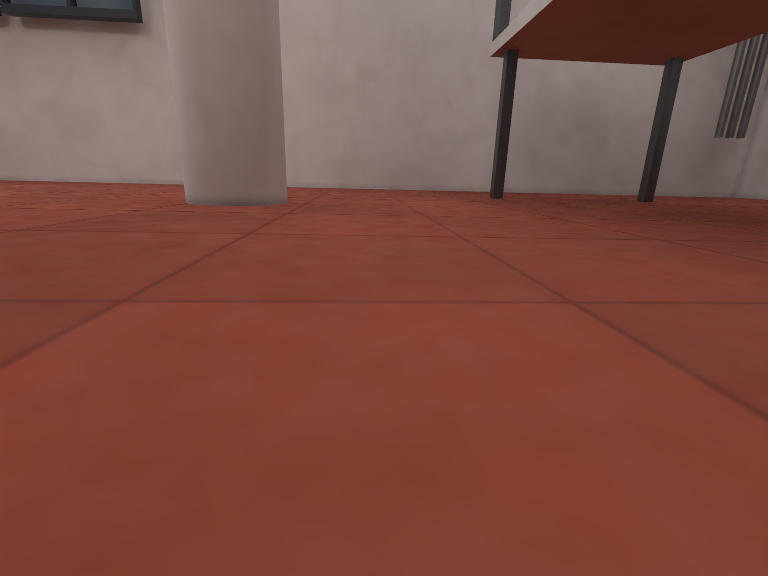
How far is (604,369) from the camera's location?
22.7 centimetres

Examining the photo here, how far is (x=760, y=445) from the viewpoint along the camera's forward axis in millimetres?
164

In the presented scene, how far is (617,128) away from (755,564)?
4.121 m

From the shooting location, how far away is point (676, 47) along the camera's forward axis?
6.403 feet

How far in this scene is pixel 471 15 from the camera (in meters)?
3.080

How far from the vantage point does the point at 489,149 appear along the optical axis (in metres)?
3.381

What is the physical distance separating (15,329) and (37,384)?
0.334ft

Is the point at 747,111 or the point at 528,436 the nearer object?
the point at 528,436

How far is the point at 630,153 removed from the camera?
11.393 ft

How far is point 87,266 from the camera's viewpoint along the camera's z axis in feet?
1.430

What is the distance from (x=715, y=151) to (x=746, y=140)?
29.4 cm

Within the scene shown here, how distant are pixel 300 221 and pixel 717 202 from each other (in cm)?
293.2

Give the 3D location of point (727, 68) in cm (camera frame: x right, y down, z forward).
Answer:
(299.1, -191.2, 332.3)

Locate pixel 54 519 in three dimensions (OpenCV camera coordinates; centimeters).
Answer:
(-10.4, 7.3, 12.1)

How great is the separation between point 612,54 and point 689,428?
2.582 meters

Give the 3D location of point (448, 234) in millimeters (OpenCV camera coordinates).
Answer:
(128, -106, 759)

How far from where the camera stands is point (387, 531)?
0.120m

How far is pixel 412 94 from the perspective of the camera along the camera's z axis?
3.215 meters

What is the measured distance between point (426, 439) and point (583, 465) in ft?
0.202

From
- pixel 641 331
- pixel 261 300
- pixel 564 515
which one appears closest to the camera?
pixel 564 515

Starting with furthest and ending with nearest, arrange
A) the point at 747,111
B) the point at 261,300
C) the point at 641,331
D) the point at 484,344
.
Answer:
the point at 747,111 → the point at 261,300 → the point at 641,331 → the point at 484,344

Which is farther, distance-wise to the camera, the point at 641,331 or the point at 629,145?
the point at 629,145

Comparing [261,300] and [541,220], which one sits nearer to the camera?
[261,300]
